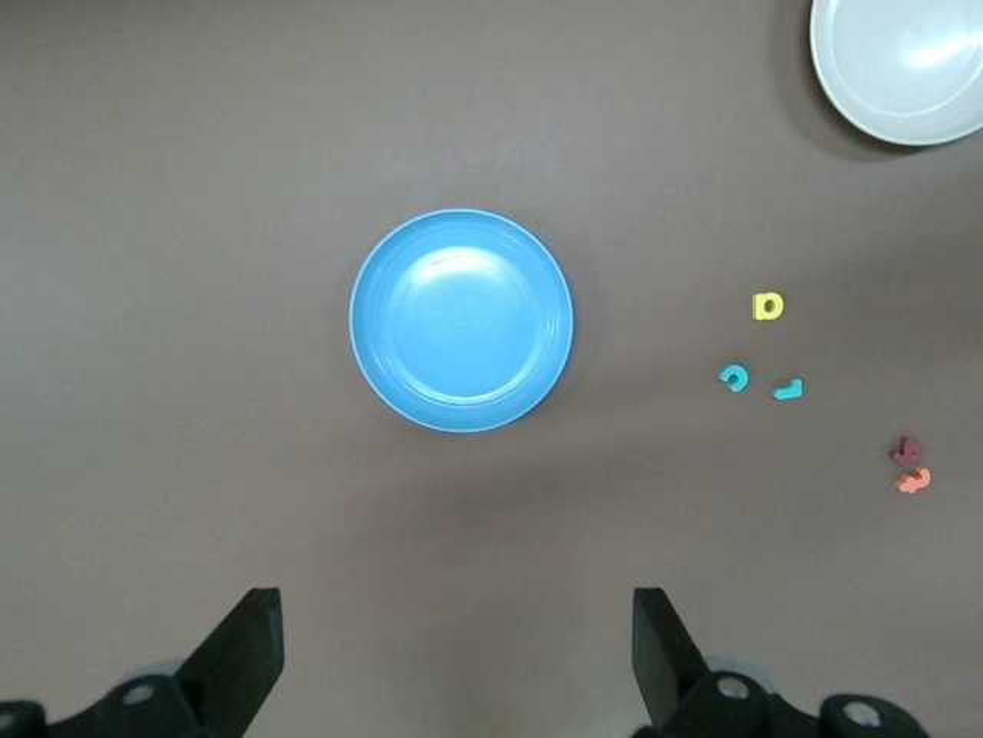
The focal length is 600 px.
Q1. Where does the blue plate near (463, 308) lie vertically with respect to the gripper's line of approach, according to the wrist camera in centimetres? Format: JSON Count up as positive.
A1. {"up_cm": 9.0}

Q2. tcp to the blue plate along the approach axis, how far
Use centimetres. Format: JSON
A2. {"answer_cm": 38.6}

